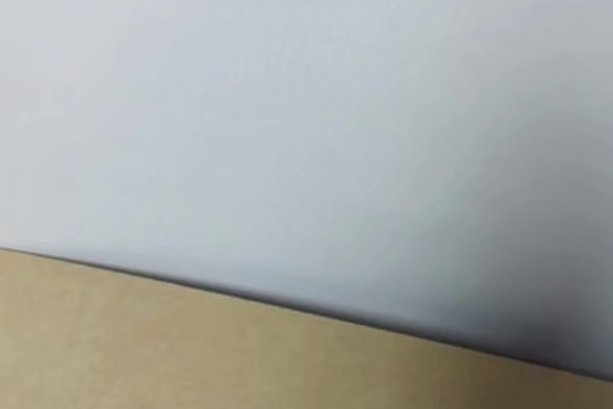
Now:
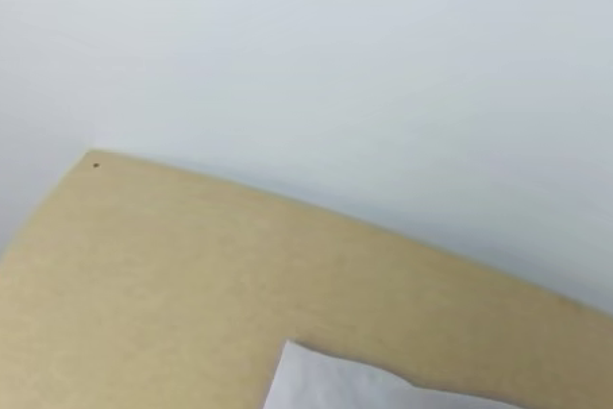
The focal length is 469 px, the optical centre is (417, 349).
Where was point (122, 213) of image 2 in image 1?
[17, 387]
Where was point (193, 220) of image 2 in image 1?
[132, 393]
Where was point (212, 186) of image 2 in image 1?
[168, 304]
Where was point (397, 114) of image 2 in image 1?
[518, 137]
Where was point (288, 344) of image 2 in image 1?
out of view
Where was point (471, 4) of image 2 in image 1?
out of view
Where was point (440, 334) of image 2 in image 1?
out of view
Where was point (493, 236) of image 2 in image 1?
out of view
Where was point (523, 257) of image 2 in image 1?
out of view
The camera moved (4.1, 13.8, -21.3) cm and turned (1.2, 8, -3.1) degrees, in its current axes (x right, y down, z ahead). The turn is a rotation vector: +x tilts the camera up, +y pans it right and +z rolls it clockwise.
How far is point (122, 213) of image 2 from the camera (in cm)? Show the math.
Same point in image 1: (17, 387)
Lens distortion: too large to triangulate
Depth ~ 36.0 cm
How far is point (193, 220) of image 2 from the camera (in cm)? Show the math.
Same point in image 1: (132, 393)
Lens distortion: too large to triangulate
Depth ~ 39.1 cm
